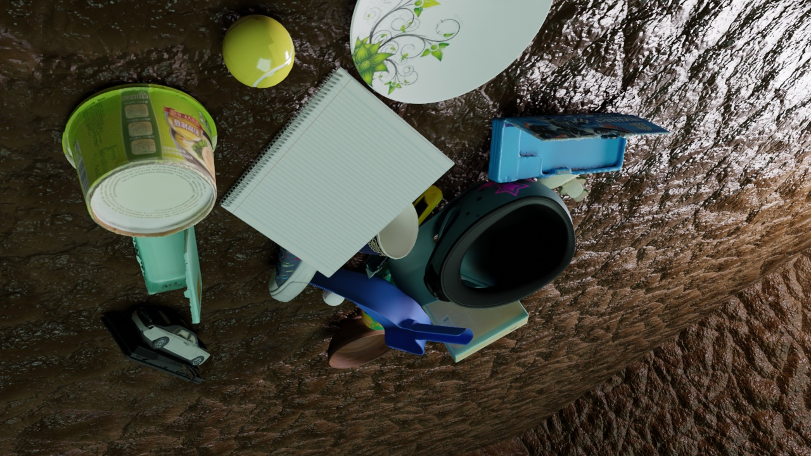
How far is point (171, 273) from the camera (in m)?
0.706
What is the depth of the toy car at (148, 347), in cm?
90.9
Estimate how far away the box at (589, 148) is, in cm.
83.0
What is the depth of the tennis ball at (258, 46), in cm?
54.0
